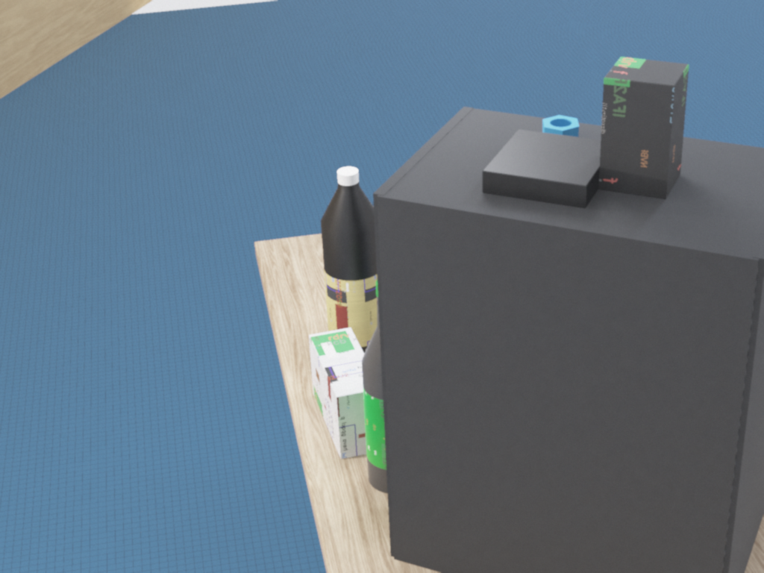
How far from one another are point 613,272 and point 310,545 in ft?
5.870

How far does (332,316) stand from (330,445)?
0.731 ft

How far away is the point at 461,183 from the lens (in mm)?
1397

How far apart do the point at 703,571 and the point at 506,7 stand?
503.7cm

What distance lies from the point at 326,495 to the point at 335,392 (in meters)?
0.136

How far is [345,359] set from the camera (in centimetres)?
183.4

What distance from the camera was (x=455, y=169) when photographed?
142.8 centimetres

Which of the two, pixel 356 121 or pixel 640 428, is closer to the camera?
pixel 640 428

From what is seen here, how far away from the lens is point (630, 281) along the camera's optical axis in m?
1.296

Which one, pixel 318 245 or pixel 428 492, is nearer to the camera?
pixel 428 492

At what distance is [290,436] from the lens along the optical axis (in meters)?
3.300

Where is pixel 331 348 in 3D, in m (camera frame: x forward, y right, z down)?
(1.860, -0.071, 0.087)

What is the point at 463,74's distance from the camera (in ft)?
17.876

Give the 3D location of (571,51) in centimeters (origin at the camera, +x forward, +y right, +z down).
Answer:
(564.5, 81.2, -101.1)

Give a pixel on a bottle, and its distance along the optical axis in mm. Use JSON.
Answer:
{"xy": [350, 259], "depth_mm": 1905}

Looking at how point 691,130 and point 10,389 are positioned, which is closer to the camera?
point 10,389

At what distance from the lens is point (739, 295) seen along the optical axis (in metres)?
1.252

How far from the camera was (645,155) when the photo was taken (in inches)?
52.38
